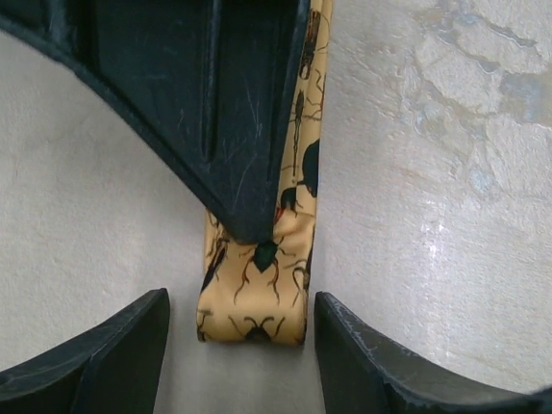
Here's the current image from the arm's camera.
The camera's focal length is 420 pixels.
Please tell me the depth of the strip seen at x=254, y=294 as seen from the camera. No need to be exact. 132 mm.
how far is the strip seen at x=254, y=294 off the gripper centerline, left or right? No need to be exact. Right by 5 mm.
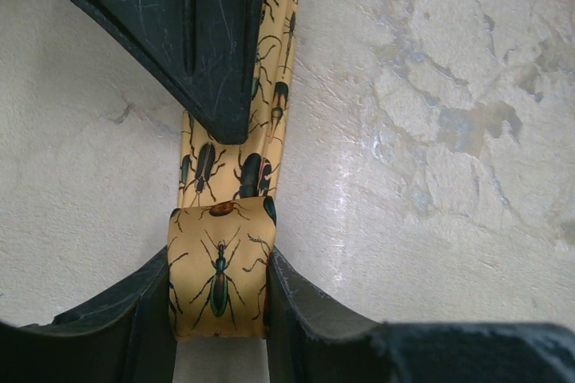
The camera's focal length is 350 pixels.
Please tell me the depth of the strip seen at x=223, y=217 as seen from the camera. No need to be exact. 127 mm.
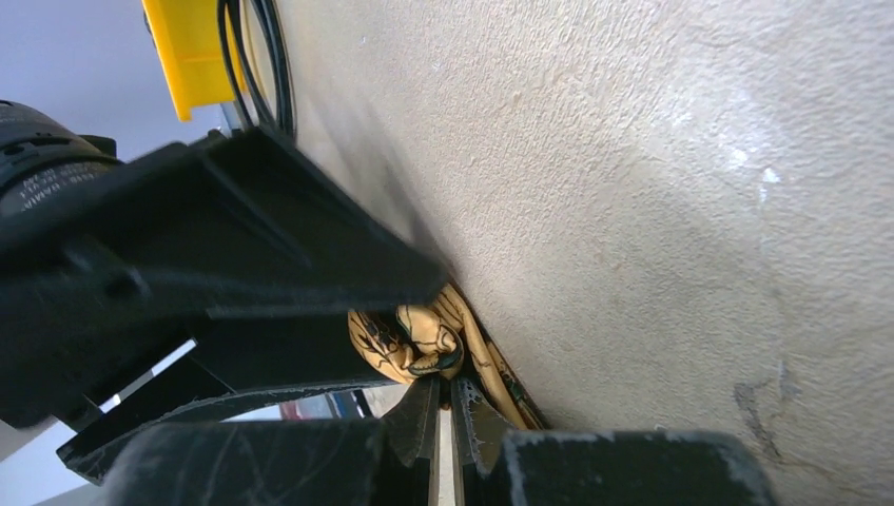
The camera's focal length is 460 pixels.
Please tell me the depth of the yellow bin seen at x=178, y=47 as seen from the camera. No need to be exact. 388 mm.
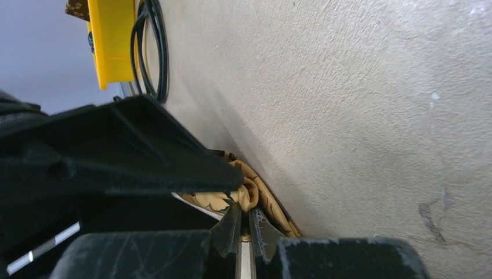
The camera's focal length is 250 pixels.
Please tell me the depth of the yellow bin seen at x=111, y=13 as seen from the camera. No need to be exact. 381 mm.
